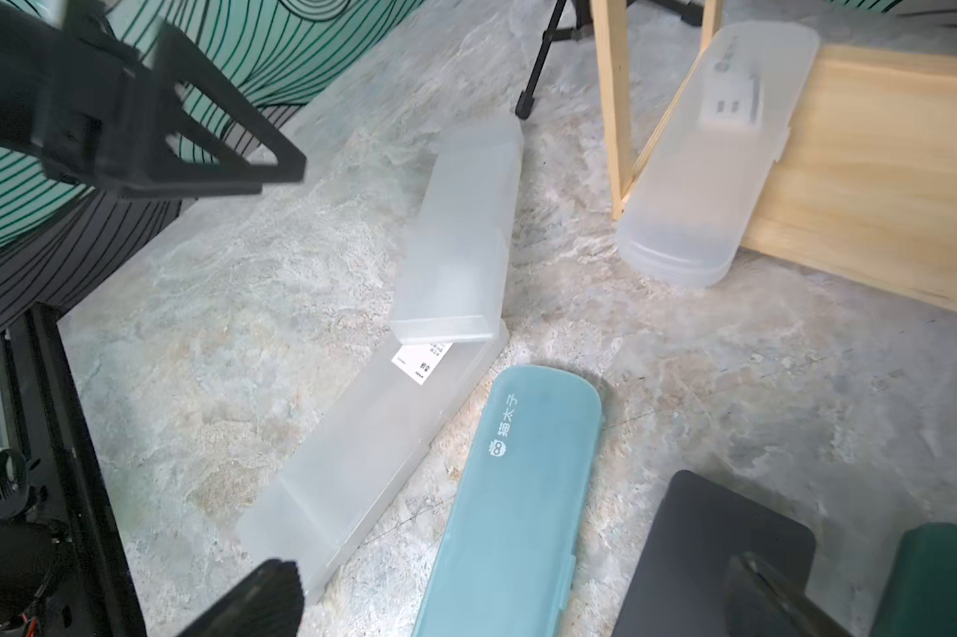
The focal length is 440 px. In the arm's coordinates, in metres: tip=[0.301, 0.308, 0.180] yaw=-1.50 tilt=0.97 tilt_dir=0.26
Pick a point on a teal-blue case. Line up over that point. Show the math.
Teal-blue case: pixel (499, 588)
Where the gripper would land: (584, 582)
Error right in the image ≈ -0.043 m
Error up in the image ≈ -0.003 m
Image right, in the arm's axes = (cos(yaw), sin(yaw)) = (cos(-1.50), sin(-1.50)) = (0.071, -0.997)
Image up, in the arm's axes = (-sin(yaw), cos(yaw)) = (0.997, 0.071)
Move = error right × image right + error up × image up = -0.043 × (0.071, -0.997) + (-0.003) × (0.997, 0.071) = (-0.006, 0.043) m
Target = tip + move = (0.301, 0.308) + (-0.006, 0.043) = (0.295, 0.351) m
Distance to move = √((-0.006)² + 0.043²) = 0.043 m
Lined up before moving (within 0.02 m)? 0.043 ≥ 0.02, so no
